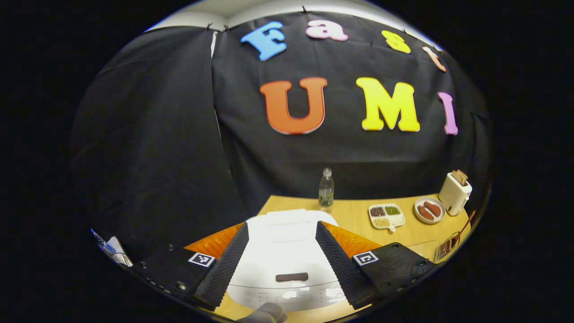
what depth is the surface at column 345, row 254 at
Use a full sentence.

Along the camera's viewing axis, the surface at column 345, row 254 is 0.076 m out.

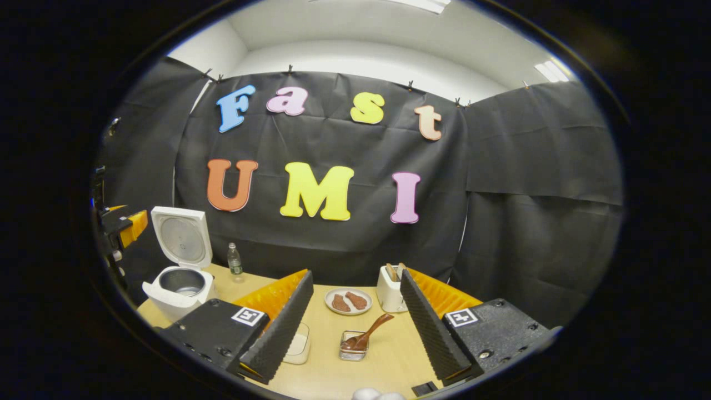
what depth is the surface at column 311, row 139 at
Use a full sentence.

Along the camera's viewing axis, the surface at column 311, row 139 is 0.872 m out.

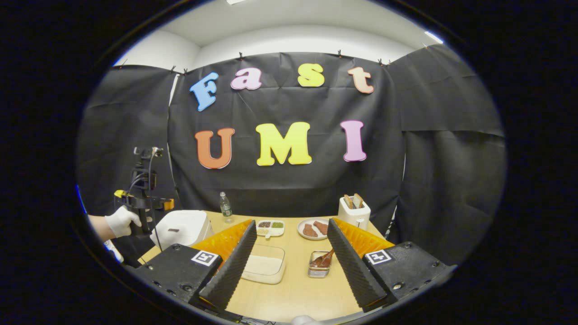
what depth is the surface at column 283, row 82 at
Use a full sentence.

Along the camera's viewing axis, the surface at column 283, row 82 is 0.890 m out.

